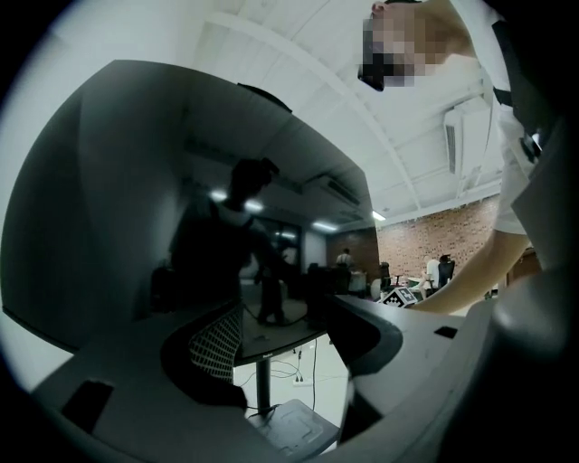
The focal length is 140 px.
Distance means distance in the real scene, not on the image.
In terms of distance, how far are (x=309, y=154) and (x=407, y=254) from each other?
440.7 cm

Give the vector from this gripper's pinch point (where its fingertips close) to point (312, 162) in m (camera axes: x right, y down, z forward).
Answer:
(0.069, -0.280, 0.329)

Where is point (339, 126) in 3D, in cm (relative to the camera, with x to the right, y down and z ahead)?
(67.1, -138.6, 154.3)

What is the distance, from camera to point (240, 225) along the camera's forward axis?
24.8 cm

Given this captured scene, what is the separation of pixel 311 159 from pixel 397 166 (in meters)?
2.715

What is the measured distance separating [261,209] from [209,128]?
0.215 m

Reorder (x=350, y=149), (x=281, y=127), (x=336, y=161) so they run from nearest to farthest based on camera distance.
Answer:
(x=281, y=127)
(x=336, y=161)
(x=350, y=149)

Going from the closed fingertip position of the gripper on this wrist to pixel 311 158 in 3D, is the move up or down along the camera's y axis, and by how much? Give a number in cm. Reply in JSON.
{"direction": "up", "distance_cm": 29.3}

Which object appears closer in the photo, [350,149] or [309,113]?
[309,113]

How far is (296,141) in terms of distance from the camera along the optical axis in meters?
0.405

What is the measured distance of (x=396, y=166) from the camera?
209.1 cm

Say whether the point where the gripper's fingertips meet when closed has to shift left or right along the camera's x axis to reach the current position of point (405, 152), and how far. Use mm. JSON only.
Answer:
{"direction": "right", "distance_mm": 1935}

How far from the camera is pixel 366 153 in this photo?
196.2 cm

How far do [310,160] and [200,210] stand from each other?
37.4 centimetres

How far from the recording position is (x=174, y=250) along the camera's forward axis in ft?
0.555

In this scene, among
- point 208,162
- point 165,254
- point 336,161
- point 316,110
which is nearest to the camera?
point 165,254

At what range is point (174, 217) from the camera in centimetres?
17.6

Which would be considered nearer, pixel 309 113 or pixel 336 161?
pixel 336 161

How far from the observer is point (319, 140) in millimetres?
504

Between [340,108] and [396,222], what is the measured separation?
4029 millimetres

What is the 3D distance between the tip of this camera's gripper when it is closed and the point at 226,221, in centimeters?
18.5

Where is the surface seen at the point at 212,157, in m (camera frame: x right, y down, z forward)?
(-0.153, -0.139, 0.231)

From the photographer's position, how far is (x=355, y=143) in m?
1.799

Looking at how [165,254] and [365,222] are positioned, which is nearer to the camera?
[165,254]

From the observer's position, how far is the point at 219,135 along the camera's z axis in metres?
0.246

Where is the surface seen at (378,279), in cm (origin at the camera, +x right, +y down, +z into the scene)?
(49.4, 28.9, 66.2)

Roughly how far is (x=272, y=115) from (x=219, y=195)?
1.115ft
